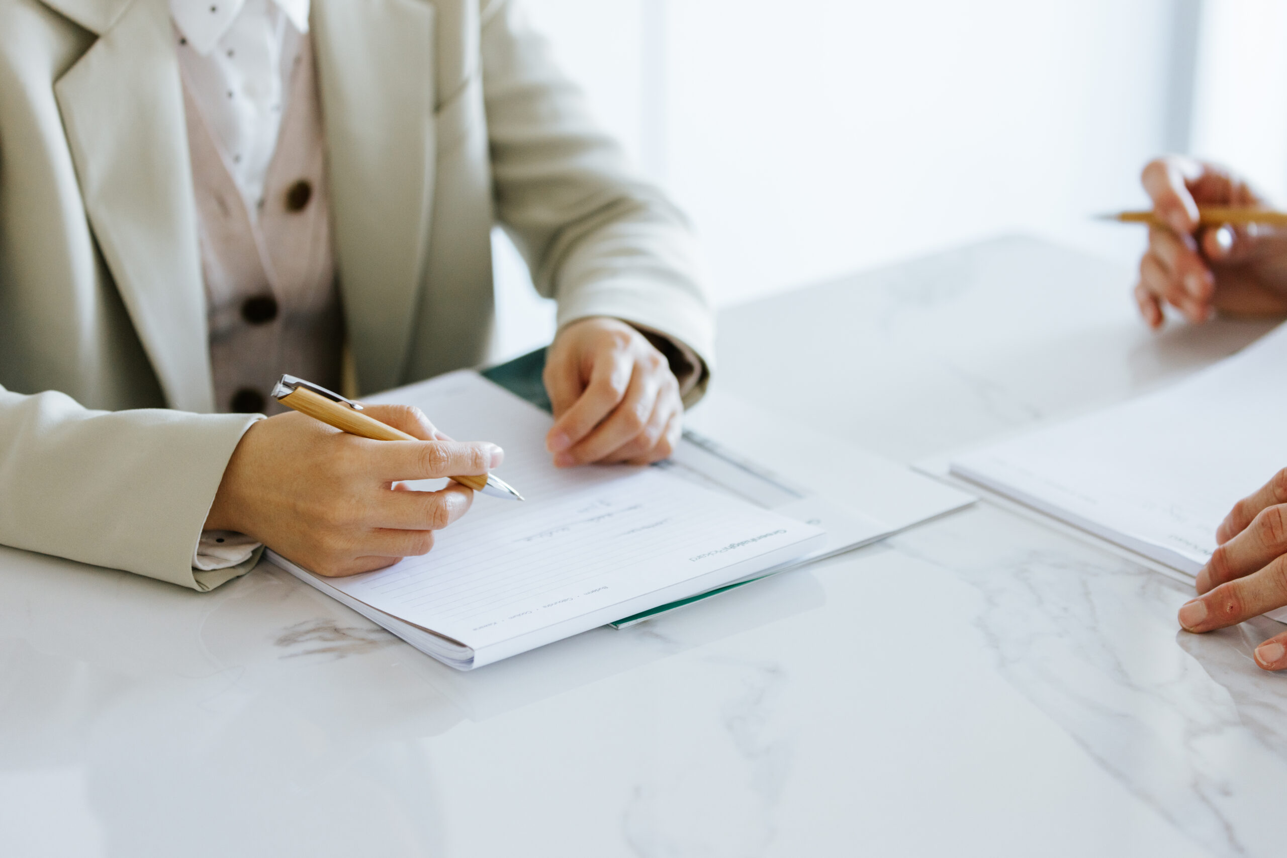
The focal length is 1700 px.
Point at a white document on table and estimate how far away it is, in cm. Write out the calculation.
Location: (556, 542)
Endpoints: (274, 557), (815, 527)
Apparent size = √((815 − 274)² + (557 − 527)²) = 542 px
Actual size ≈ 26.0 cm
Distance = focal length × actual size / apparent size = 1700 × 26.0 / 542 = 81.5 cm
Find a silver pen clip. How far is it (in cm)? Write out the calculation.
Location: (308, 385)
Endpoints: (277, 383), (361, 405)
Apparent size = √((361 − 277)² + (405 − 383)²) = 87 px
Actual size ≈ 4.0 cm
Distance = focal length × actual size / apparent size = 1700 × 4.0 / 87 = 78.2 cm
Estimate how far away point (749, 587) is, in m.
0.814
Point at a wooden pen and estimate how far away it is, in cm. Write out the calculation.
Location: (368, 427)
Endpoints: (278, 383), (520, 499)
Apparent size = √((520 − 278)² + (499 − 383)²) = 268 px
Actual size ≈ 12.6 cm
Distance = focal length × actual size / apparent size = 1700 × 12.6 / 268 = 79.9 cm
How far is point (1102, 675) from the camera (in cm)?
74.5
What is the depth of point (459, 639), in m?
0.740
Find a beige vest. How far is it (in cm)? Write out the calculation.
Location: (269, 259)
Endpoints: (269, 413), (305, 37)
Apparent size = √((305 − 269)² + (413 − 37)²) = 378 px
Actual size ≈ 25.1 cm
Distance = focal length × actual size / apparent size = 1700 × 25.1 / 378 = 112.9 cm
